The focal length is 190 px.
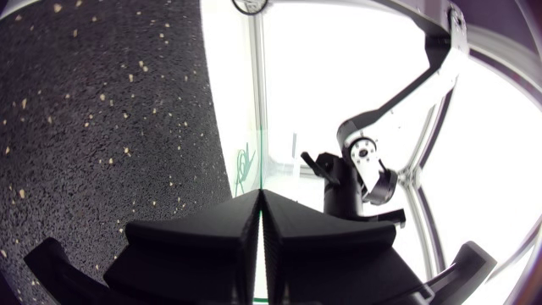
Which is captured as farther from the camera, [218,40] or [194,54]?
[218,40]

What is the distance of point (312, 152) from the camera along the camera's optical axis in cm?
83.6

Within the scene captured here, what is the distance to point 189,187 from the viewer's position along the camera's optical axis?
0.275 meters

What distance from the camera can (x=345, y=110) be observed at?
0.690 metres

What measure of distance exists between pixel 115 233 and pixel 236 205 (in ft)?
0.509

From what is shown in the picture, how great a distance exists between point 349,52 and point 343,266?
2.239ft

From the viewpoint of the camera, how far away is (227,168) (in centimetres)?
46.6

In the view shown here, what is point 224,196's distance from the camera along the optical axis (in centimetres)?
43.3

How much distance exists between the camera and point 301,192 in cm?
80.5

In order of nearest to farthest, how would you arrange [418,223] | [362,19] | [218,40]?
[218,40] → [362,19] → [418,223]

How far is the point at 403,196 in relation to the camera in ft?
2.342

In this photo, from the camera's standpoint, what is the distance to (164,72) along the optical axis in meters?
0.195

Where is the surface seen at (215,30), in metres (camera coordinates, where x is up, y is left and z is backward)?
(0.221, 0.093, -0.323)

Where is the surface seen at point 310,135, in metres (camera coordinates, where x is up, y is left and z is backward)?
(0.029, -0.198, -0.792)

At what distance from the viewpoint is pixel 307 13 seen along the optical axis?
514 mm

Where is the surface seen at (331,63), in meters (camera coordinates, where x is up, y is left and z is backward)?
(0.277, -0.238, -0.599)

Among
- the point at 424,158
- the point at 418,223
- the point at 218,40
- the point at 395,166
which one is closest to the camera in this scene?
the point at 218,40

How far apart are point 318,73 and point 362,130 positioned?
0.462 meters

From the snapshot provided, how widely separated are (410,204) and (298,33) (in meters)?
0.866

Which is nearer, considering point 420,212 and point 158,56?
point 158,56

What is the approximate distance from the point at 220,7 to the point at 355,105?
578mm

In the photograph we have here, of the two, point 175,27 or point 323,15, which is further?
point 323,15

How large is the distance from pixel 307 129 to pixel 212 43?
0.550m
